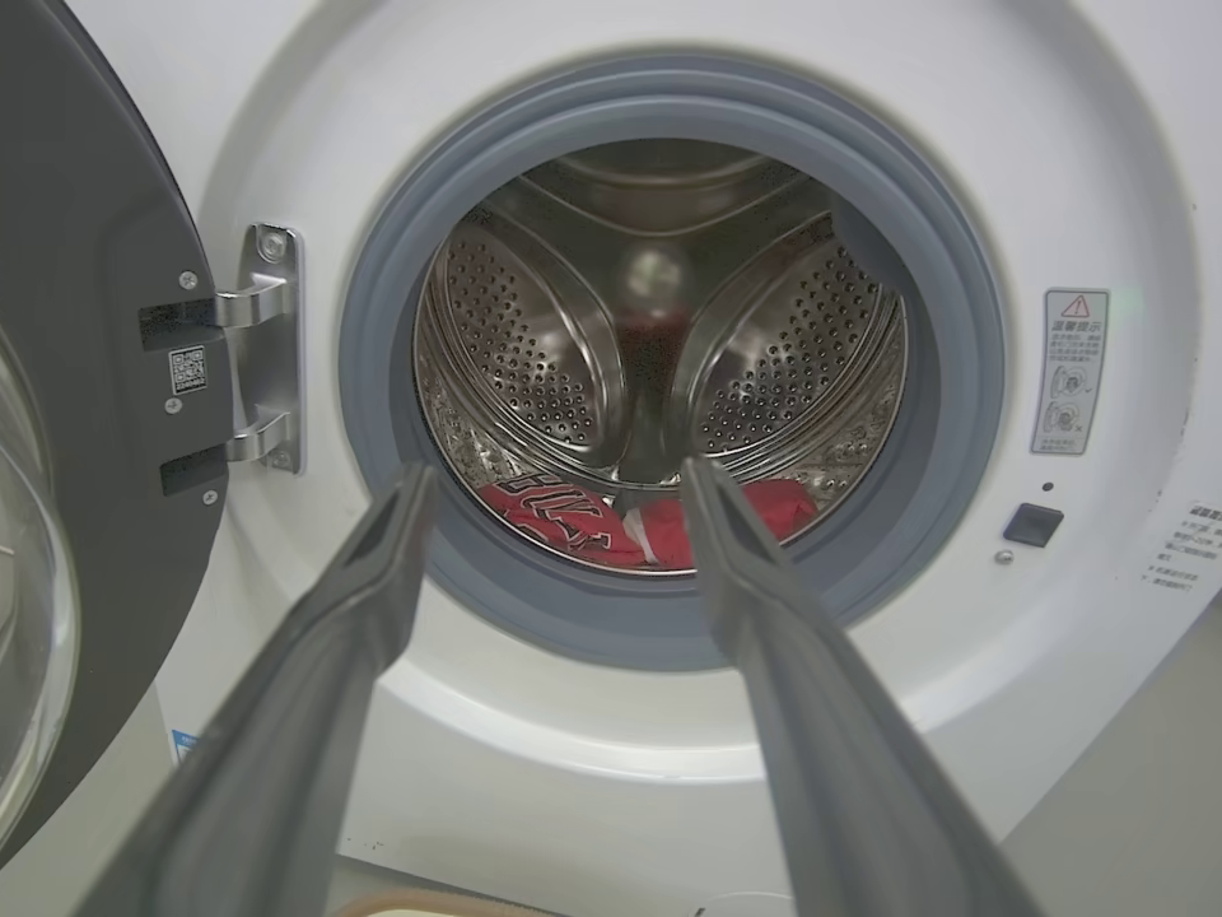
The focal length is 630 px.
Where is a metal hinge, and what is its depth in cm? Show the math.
Location: (261, 307)
Edge pixels: (256, 224), (257, 460)
Span in pixels = √((257 - 256)² + (460 - 224)²) = 236 px
Physical span ≈ 12.4 cm
Distance = focal length · physical span / span in pixels = 630 · 12.4 / 236 = 33.1 cm
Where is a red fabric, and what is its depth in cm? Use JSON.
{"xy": [544, 504], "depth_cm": 56.8}
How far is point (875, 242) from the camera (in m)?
0.312
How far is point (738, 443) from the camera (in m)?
0.756
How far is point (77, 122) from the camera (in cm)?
21.4
